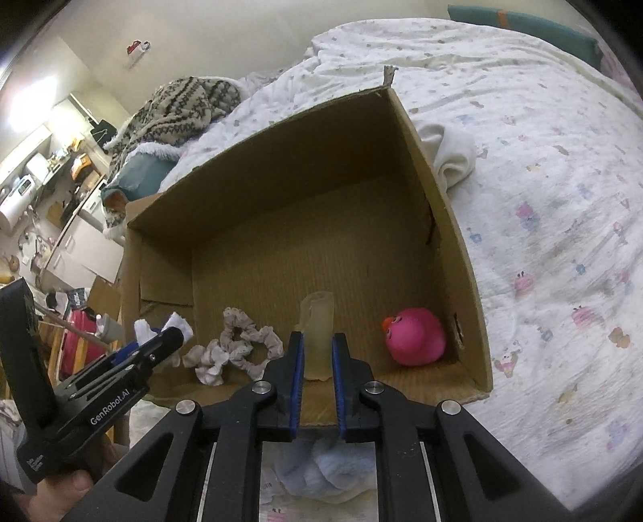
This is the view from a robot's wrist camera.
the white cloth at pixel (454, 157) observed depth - 19.2 cm
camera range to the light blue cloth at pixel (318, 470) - 11.3 cm
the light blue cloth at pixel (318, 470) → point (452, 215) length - 15.4 cm
